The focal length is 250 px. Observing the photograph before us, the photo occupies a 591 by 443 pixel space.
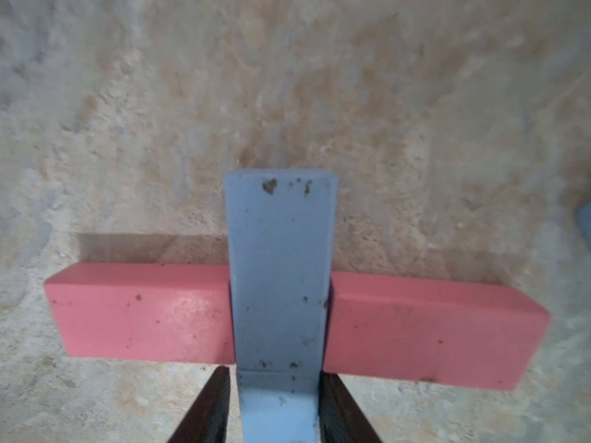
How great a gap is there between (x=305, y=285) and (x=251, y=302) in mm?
17

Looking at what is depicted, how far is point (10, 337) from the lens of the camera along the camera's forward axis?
0.094 metres

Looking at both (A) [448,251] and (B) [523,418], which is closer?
(A) [448,251]

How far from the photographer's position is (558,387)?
0.103 metres

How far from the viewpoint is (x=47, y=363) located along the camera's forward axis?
98 millimetres

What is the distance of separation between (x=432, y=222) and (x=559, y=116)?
0.038 meters

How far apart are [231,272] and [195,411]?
0.123 feet

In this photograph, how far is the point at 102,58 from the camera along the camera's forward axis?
0.216ft

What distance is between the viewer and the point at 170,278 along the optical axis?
0.249 ft

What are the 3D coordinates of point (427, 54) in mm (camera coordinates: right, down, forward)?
(33, -39, 69)

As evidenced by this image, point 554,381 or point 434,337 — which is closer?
point 434,337

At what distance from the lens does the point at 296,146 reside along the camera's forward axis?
0.244ft

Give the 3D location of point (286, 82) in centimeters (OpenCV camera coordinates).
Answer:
(-0.3, -3.5, 6.9)

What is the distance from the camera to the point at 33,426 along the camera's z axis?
0.110m

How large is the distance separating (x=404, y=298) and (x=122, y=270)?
0.091 m

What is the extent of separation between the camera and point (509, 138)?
7.6 centimetres

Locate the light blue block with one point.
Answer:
(278, 268)
